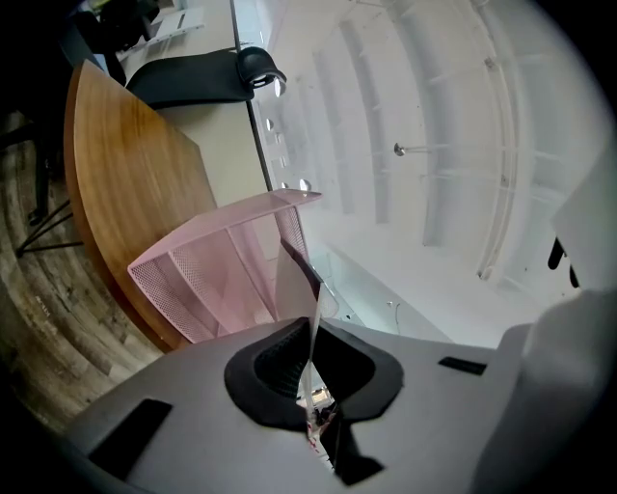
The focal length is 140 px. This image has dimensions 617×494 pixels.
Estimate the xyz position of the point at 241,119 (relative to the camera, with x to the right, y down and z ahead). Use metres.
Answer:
(-0.307, -0.576, 0.500)

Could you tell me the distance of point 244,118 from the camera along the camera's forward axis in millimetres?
503

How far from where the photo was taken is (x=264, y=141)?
511.5 cm

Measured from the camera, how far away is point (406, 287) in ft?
5.576

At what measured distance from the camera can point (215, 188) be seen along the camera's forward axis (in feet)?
1.857

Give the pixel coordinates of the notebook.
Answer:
[298,281]

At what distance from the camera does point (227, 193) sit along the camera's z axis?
596mm

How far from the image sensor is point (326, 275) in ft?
13.682

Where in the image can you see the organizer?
[212, 266]

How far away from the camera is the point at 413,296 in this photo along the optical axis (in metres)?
1.544

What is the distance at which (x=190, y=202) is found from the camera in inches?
13.84

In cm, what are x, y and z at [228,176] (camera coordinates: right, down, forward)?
(-36.4, -31.7, 57.4)
